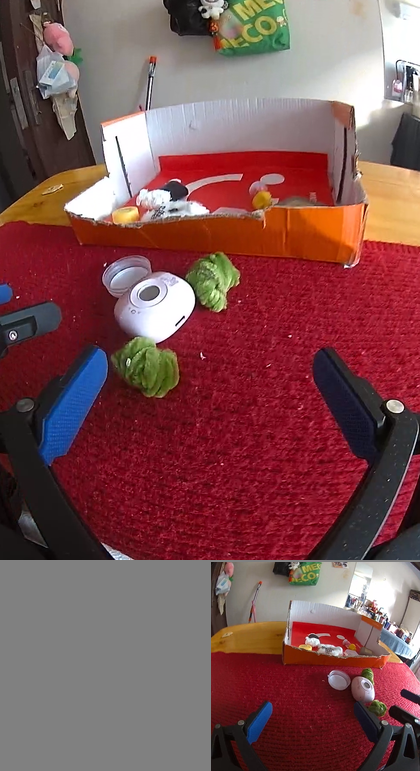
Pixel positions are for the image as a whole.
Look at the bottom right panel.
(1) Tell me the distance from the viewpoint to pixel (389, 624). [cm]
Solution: 101.6
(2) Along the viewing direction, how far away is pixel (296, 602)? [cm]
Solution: 27.1
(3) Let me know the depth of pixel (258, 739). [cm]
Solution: 7.8
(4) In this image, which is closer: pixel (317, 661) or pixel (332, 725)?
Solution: pixel (332, 725)
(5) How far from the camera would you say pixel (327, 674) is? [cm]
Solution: 18.9
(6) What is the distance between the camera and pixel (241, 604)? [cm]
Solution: 80.7
